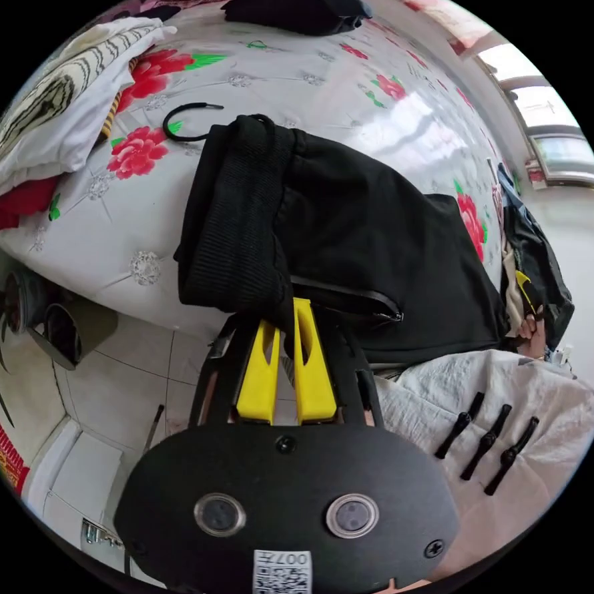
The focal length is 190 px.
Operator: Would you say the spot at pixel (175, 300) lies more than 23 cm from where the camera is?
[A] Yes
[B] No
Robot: [B] No
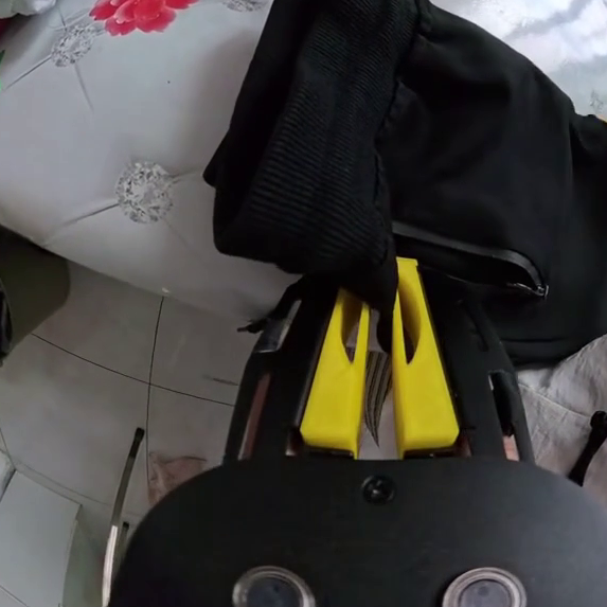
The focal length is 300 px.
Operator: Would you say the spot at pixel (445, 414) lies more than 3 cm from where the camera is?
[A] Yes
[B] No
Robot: [A] Yes
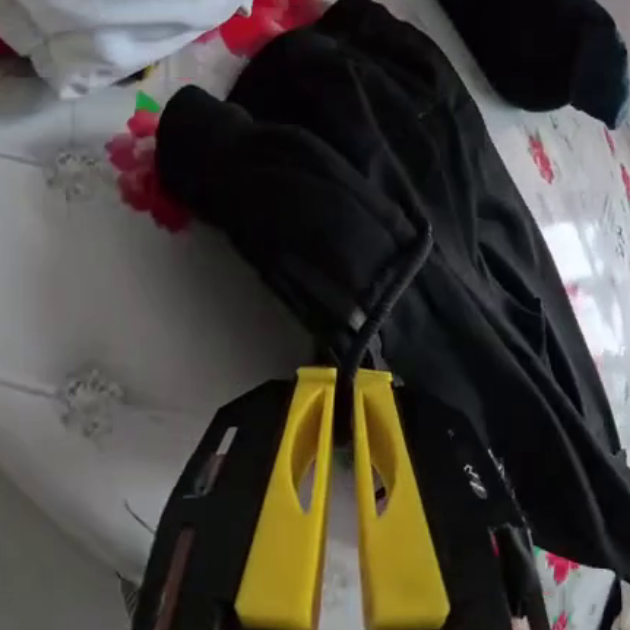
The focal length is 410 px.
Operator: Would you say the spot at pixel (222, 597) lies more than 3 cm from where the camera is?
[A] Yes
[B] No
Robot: [A] Yes
